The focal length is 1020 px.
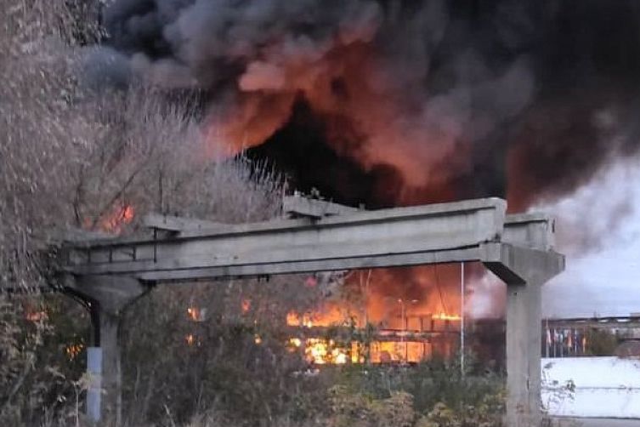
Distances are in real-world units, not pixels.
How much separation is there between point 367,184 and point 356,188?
1.58ft

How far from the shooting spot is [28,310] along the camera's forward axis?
16.1 m

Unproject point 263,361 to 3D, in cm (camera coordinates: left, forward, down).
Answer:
(111, 2009, 290)

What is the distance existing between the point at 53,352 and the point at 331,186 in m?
23.9

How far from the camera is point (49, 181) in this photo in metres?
14.6

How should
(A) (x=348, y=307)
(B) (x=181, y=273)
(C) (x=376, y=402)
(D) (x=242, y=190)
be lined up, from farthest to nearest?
(D) (x=242, y=190) → (A) (x=348, y=307) → (B) (x=181, y=273) → (C) (x=376, y=402)

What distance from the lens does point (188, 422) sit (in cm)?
1808

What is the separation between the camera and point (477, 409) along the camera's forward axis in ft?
46.4

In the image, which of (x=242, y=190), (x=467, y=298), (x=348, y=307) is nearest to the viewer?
(x=348, y=307)

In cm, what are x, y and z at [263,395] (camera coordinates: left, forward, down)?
(106, 1916, 338)

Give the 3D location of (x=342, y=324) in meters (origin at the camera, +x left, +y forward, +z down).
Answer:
(-0.41, 18.86, 2.04)

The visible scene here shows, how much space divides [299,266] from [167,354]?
5260mm

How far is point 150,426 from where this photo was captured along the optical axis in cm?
1633

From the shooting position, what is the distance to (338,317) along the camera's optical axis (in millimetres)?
20578

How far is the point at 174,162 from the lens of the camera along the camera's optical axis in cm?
2298

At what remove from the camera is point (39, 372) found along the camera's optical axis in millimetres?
16397

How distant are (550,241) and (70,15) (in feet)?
26.0

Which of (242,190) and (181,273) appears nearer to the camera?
(181,273)

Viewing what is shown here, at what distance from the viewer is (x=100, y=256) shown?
1737cm

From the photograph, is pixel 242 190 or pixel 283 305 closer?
pixel 283 305

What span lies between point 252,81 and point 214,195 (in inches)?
469

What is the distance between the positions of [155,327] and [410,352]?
9.65 m

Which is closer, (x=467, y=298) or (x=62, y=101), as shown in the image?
(x=62, y=101)
